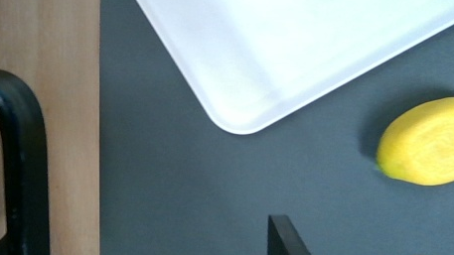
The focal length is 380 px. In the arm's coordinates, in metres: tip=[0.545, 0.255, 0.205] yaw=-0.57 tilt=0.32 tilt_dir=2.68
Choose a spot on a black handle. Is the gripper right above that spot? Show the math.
Black handle: at (17, 149)
Where the gripper would land: (239, 109)
Gap right in the picture ≈ -0.022 m
Gap up in the picture ≈ 0.044 m, after correcting for the viewing angle (in raw pixels, the point is below the landing spot)
Picture right, in the arm's axes = (cos(yaw), sin(yaw)) = (cos(-0.57), sin(-0.57)) = (0.842, -0.540)
Picture up, in the arm's axes = (-sin(yaw), cos(yaw)) = (0.540, 0.842)
Move = gap right × picture right + gap up × picture up = -0.022 × (0.842, -0.540) + 0.044 × (0.540, 0.842) = (0.005, 0.049) m
New position = tip + move = (0.545, 0.255) + (0.005, 0.049) = (0.550, 0.304) m
Length of the move = √(0.005² + 0.049²) = 0.049 m
Lined up (within 0.02 m)? 0.049 ≥ 0.02, so no
